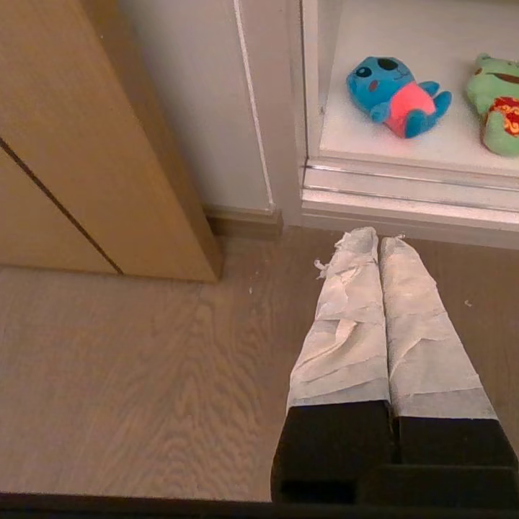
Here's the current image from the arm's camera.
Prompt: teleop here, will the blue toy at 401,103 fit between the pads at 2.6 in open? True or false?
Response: false

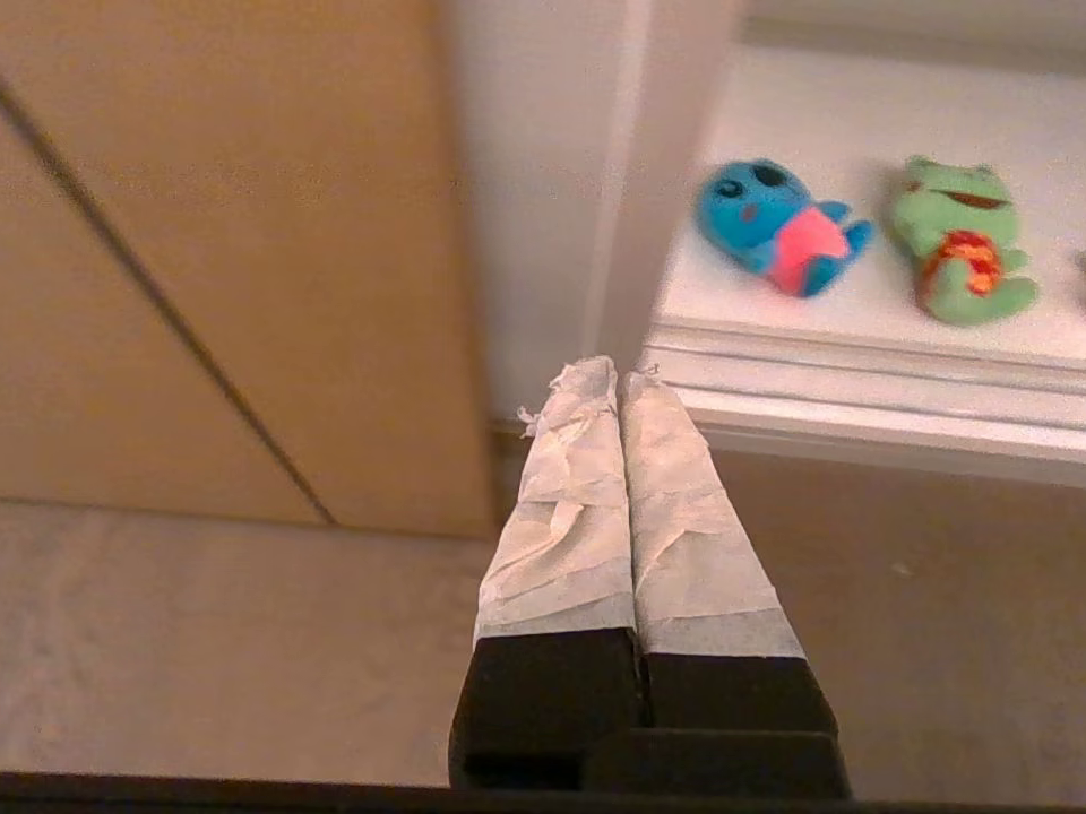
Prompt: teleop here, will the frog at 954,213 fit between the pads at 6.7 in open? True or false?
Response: true

